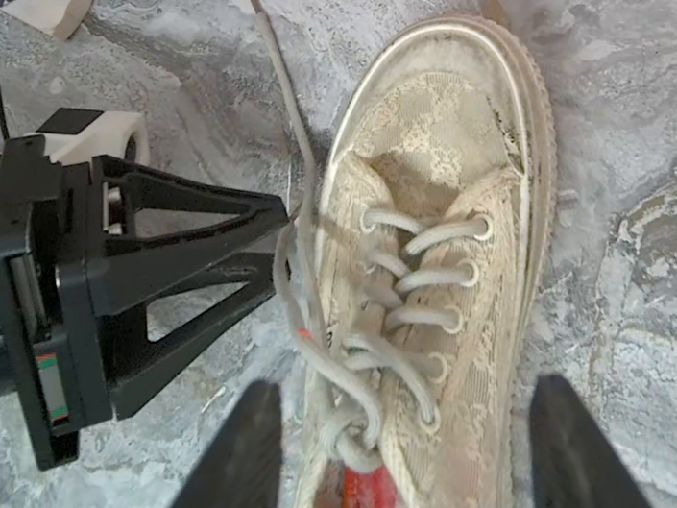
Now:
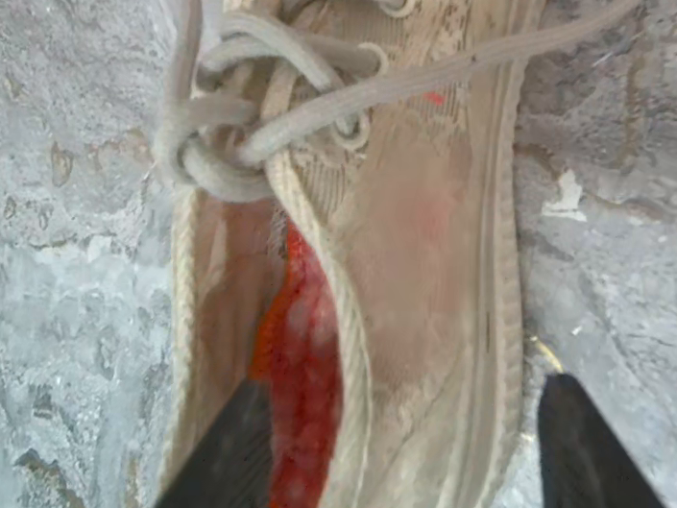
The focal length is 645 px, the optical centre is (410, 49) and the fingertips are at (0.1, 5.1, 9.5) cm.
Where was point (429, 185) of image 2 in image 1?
[472, 456]
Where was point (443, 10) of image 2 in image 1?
[480, 329]
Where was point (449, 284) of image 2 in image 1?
out of view
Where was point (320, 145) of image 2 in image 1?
[414, 431]
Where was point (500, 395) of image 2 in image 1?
out of view
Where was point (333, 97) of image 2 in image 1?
[421, 396]
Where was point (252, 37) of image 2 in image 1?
[370, 353]
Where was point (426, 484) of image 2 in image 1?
out of view
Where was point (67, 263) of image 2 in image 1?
[119, 486]
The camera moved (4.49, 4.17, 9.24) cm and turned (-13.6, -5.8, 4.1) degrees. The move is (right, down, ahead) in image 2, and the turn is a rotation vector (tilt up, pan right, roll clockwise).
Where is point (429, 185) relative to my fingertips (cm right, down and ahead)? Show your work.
Same point in image 1: (472, 456)
Lens distortion: small
Without the rotation = (472, 456) rotated by (13.6, 5.8, -4.1) degrees = (550, 264)
Parallax in x = 550 - 429 = 121 px
Pixels from centre = 550 - 410 = 140 px
Depth = (focal length * move right - pixels from centre * move ahead) / parallax = (645 * 4.49 - 140 * 9.24) / 121 = (2896.05 - 1293.6) / 121 = 1602.45 / 121 = 13.2 cm
Right of the camera: about 0.4 cm
Down from the camera: about 2.6 cm
Offset = (right, down, depth) - fingertips = (0.4, 2.6, 13.2) - (0.1, 5.1, 9.5) = (0.3, -2.5, 3.7) cm
Between the fingers? no
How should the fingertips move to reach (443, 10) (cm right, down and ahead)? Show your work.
Same point in image 1: (480, 329)
Lens distortion: small, but non-square pixels can throw off triangulation
Depth: about 15.0 cm
Right of the camera = (x - centre x) * depth / focal length = (443 - 410) * 15.0 / 645 = 0.8 cm
Down from the camera = (y - centre y) * depth / focal length = (10 - 49) * 15.0 / 645 = -0.9 cm
Offset = (right, down, depth) - fingertips = (0.8, -0.9, 15.0) - (0.1, 5.1, 9.5) = (0.7, -6.0, 5.5) cm
Between the fingers? no
